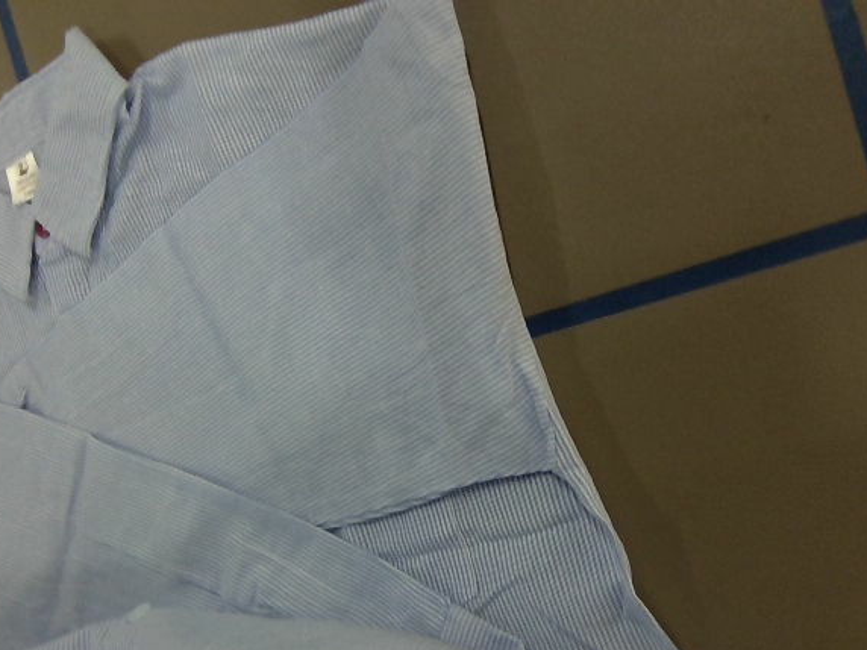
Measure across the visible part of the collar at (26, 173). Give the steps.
True span ~ 13.3 cm
Opposite edges: (5, 286), (48, 65)
Span in the image = sqrt((48 - 5)**2 + (286 - 65)**2) = 225 px
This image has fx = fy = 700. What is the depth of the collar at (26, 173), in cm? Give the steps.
Distance = focal length * true span / span in the image = 700 * 13.3 / 225 = 41.4 cm
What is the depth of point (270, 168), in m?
0.35
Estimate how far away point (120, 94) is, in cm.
37.7
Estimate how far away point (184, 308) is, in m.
0.38
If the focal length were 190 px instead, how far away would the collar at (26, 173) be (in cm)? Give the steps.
Distance = focal length * true span / span in the image = 190 * 13.3 / 225 = 11.2 cm
